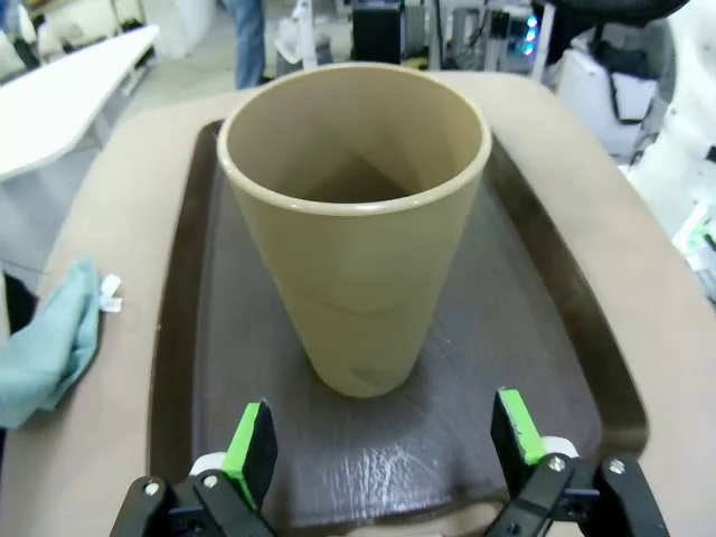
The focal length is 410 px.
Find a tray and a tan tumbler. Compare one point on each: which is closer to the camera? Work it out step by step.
Tray: pixel (516, 324), depth ~ 26.1 cm
Tan tumbler: pixel (354, 161), depth ~ 17.7 cm
Compare the depths: 17.7 < 26.1
Answer: tan tumbler
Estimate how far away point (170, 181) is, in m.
0.387
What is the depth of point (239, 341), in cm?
26.1
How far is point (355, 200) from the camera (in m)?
0.191
